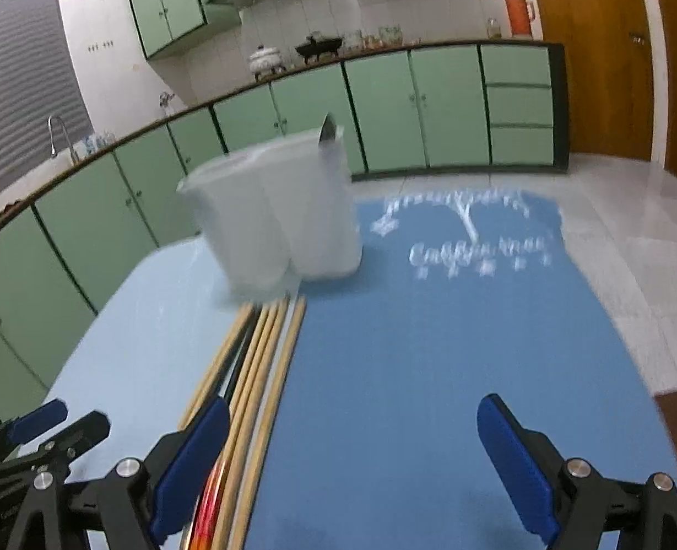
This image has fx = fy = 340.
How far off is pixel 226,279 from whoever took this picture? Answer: 1.2 ft
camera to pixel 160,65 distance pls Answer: 6.7 ft
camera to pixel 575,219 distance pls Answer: 3.9 ft
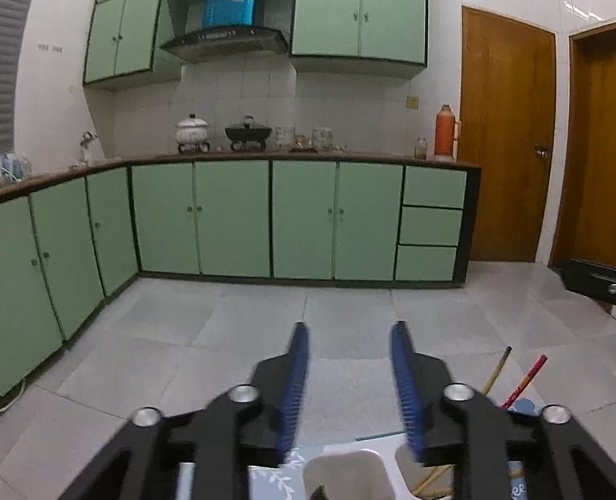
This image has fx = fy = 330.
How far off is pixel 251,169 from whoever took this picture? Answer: 5.8 ft
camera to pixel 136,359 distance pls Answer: 4.1 ft
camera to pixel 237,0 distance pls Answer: 5.4 ft
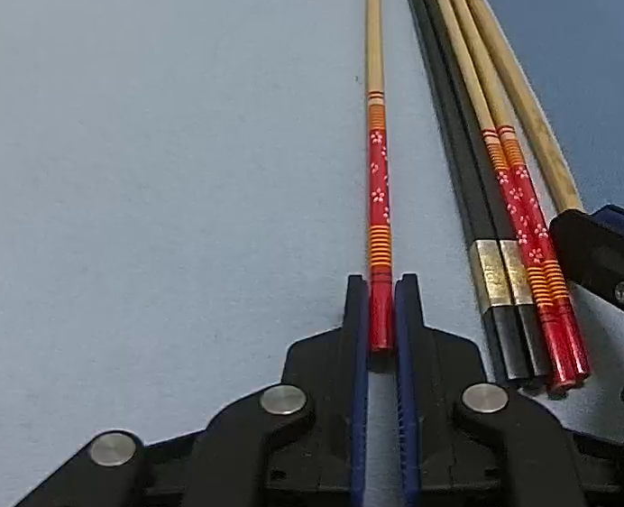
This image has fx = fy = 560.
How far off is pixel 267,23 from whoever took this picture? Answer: 0.6 ft
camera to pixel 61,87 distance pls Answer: 0.5 ft
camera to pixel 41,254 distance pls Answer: 0.4 ft
